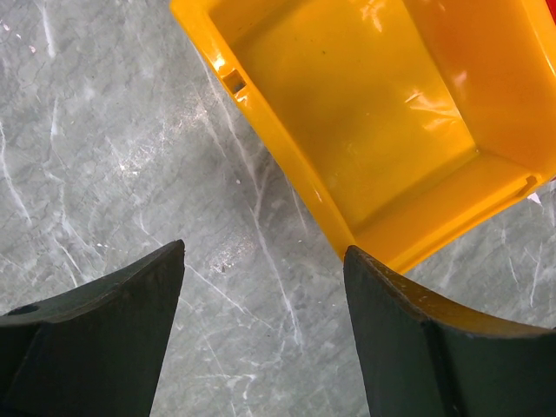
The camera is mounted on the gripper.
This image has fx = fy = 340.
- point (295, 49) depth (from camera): 0.197 m
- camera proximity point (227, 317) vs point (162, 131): point (162, 131)
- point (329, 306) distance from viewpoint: 0.248 m
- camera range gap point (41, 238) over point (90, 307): 0.142 m
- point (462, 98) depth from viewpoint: 0.201 m
